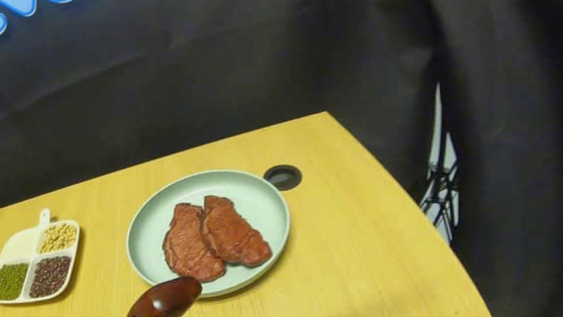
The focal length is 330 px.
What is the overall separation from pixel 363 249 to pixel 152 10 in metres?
0.48

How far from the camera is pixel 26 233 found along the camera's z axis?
396 mm

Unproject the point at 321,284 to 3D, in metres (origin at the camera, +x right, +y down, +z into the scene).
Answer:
(0.051, 0.145, 0.322)

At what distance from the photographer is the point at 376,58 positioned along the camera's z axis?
0.59m

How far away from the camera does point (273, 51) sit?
556mm

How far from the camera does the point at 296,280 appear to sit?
0.33 m

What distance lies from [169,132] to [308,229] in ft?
1.12

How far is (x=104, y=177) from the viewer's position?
1.705ft

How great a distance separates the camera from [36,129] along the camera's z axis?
1.525 feet

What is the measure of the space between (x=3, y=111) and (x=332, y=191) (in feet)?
1.88

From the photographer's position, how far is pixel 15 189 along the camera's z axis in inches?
20.20

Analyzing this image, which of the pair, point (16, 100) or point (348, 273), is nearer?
point (348, 273)

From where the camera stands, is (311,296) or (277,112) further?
(277,112)

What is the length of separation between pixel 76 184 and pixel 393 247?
54.2 cm

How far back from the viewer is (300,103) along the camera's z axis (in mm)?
637

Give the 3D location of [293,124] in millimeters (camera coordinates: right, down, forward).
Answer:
(23, -67, 579)

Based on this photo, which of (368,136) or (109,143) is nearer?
(109,143)
